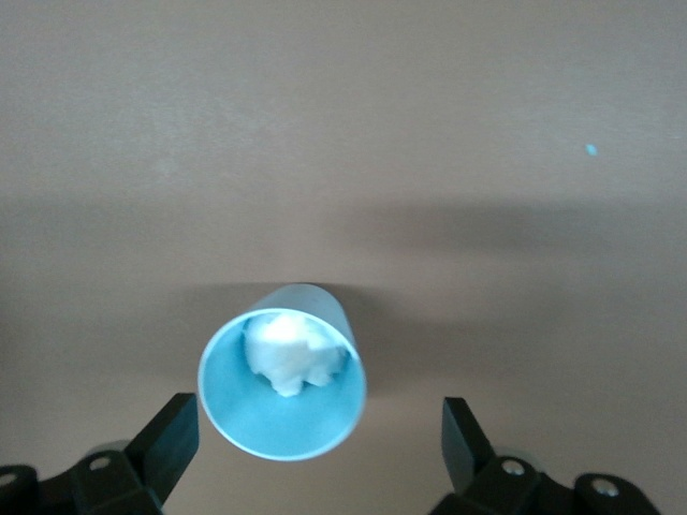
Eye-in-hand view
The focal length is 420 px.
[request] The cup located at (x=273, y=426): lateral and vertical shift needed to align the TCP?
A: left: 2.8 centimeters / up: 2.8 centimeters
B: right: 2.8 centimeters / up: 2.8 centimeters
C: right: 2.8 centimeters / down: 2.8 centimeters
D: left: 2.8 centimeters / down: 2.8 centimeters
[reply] D
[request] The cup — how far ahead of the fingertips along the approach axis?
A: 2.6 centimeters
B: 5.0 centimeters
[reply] B
